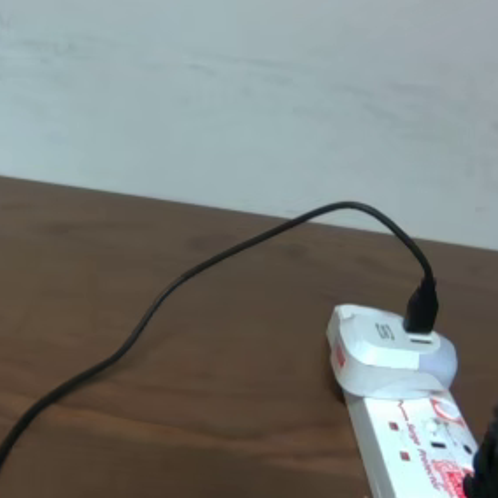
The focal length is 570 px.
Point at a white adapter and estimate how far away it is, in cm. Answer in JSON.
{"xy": [393, 365], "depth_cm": 32.6}
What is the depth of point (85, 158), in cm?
60.5
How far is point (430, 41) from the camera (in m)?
0.522
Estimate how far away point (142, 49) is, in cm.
54.4
